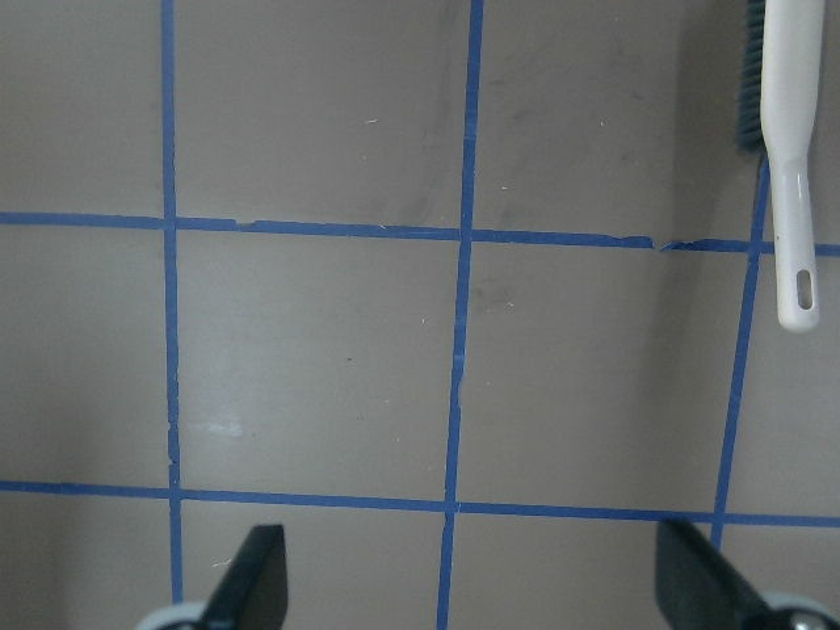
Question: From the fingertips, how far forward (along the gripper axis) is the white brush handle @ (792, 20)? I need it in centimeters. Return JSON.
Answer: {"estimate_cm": 28.5}

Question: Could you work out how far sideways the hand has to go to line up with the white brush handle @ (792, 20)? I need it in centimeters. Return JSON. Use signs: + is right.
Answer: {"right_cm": 24.0}

